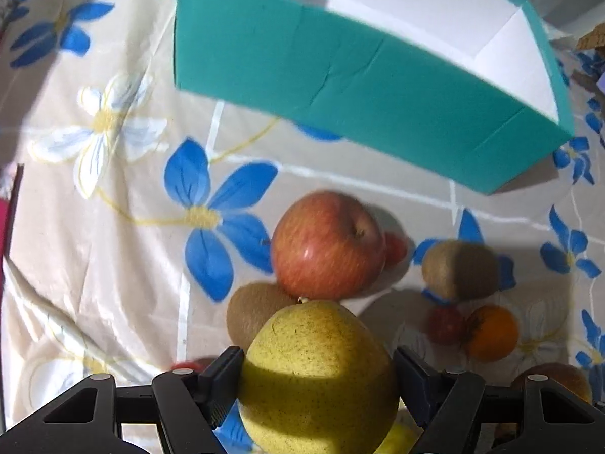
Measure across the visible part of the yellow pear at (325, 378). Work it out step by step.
Actual size ≈ 5.1 cm
Opposite edges: (241, 378), (395, 378)
Apparent size = 395 - 241 = 154 px
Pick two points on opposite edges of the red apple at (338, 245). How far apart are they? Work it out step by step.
Actual size ≈ 6.5 cm
Opposite edges: (271, 241), (385, 248)
Apparent size = √((385 - 271)² + (248 - 241)²) = 114 px
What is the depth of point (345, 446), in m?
0.11
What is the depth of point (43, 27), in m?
0.23
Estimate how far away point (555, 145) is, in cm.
23.0
